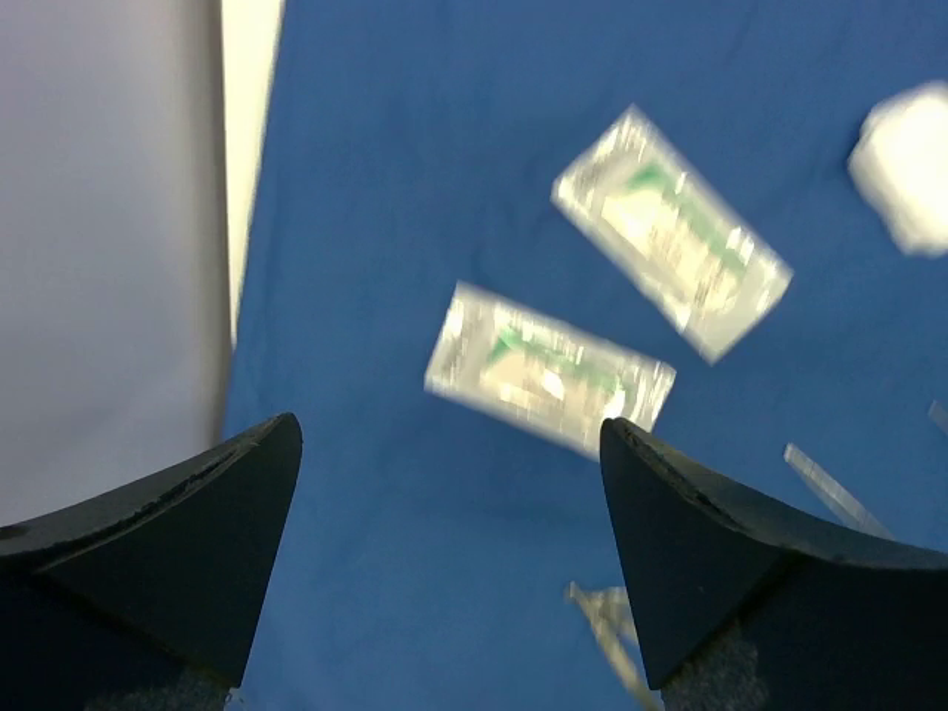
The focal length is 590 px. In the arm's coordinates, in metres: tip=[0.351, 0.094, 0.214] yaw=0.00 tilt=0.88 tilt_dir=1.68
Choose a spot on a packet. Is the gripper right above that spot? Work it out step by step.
Packet: pixel (508, 362)
Where the gripper would land: (511, 387)
Offset right in the image ≈ -0.001 m
Offset up in the image ≈ 0.015 m
Image right, in the arm's axes = (cos(yaw), sin(yaw)) = (cos(0.00), sin(0.00)) = (1.000, 0.000)
Image up, in the arm's axes = (-sin(yaw), cos(yaw)) = (0.000, 1.000)
Move = offset right · image right + offset up · image up = -0.001 · (1.000, 0.000) + 0.015 · (0.000, 1.000) = (-0.001, 0.015) m
Goal = tip + move = (0.351, 0.094) + (-0.001, 0.015) = (0.350, 0.109) m
Length of the move = √((-0.001)² + 0.015²) = 0.015 m
Lined up (within 0.02 m)? 0.015 < 0.02, so yes
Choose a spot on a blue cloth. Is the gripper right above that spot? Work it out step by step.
Blue cloth: pixel (430, 119)
Where the gripper would land: (511, 387)
Offset right in the image ≈ -0.047 m
Offset up in the image ≈ 0.155 m
Image right, in the arm's axes = (cos(yaw), sin(yaw)) = (cos(0.00), sin(0.00)) = (1.000, 0.000)
Image up, in the arm's axes = (-sin(yaw), cos(yaw)) = (0.000, 1.000)
Move = offset right · image right + offset up · image up = -0.047 · (1.000, 0.000) + 0.155 · (0.000, 1.000) = (-0.047, 0.155) m
Goal = tip + move = (0.351, 0.094) + (-0.047, 0.155) = (0.304, 0.249) m
Length of the move = √((-0.047)² + 0.155²) = 0.162 m
Lined up (within 0.02 m)? 0.162 ≥ 0.02, so no
